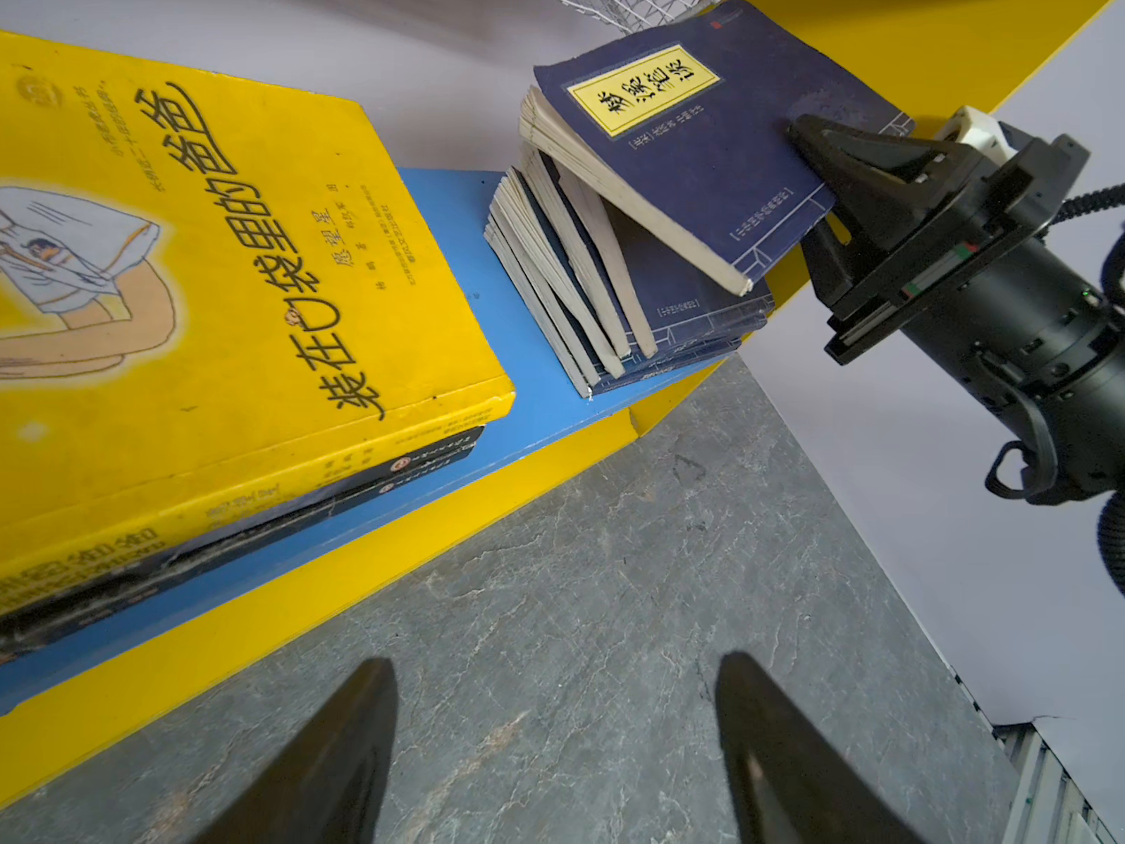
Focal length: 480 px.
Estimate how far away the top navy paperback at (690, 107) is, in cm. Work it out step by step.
Real size ≈ 13.2 cm
Endpoints: (606, 44), (827, 211)
Size in the image = sqrt((827 - 606)^2 + (211 - 44)^2) = 277 px
Distance = focal length * real size / size in the image = 480 * 13.2 / 277 = 22.9 cm
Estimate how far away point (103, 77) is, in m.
0.149
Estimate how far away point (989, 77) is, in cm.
26.1
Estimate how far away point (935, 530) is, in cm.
55.9
